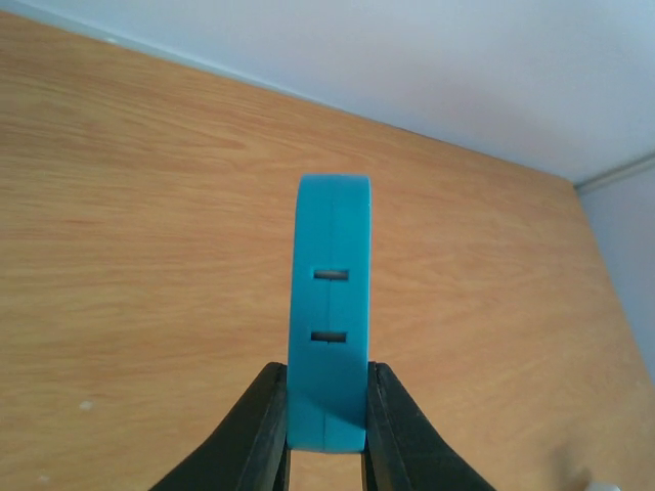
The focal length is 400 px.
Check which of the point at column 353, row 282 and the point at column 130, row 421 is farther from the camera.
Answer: the point at column 130, row 421
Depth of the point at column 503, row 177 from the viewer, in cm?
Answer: 63.7 cm.
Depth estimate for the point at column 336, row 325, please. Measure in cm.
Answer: Its depth is about 8.3 cm.
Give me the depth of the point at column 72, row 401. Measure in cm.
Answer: Looks like 20.9 cm.
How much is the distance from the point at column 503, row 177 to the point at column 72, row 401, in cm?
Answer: 62.8 cm
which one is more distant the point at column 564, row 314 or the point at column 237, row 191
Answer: the point at column 564, row 314
